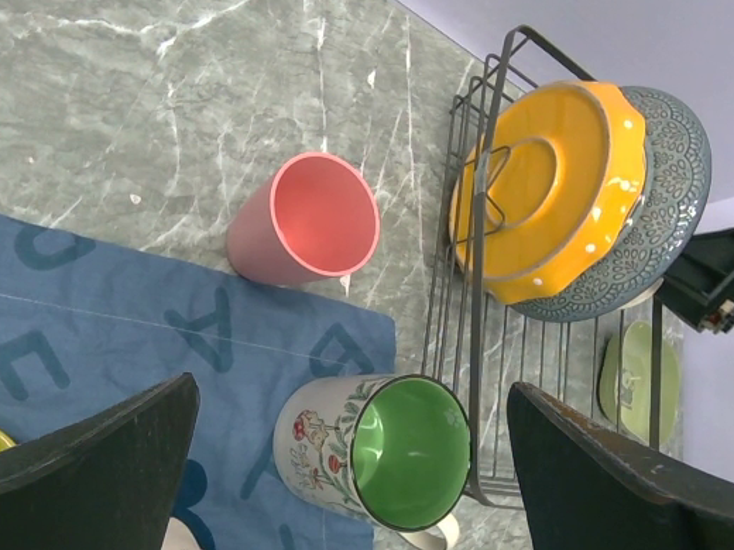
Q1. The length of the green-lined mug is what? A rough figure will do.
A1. 0.14m.

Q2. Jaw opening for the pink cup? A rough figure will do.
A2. 0.10m.

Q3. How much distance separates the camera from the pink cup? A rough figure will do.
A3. 0.41m.

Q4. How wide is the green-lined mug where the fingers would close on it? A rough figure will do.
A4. 0.10m.

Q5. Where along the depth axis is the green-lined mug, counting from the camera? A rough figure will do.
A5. 0.45m.

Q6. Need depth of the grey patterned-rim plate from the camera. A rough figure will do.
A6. 0.41m.

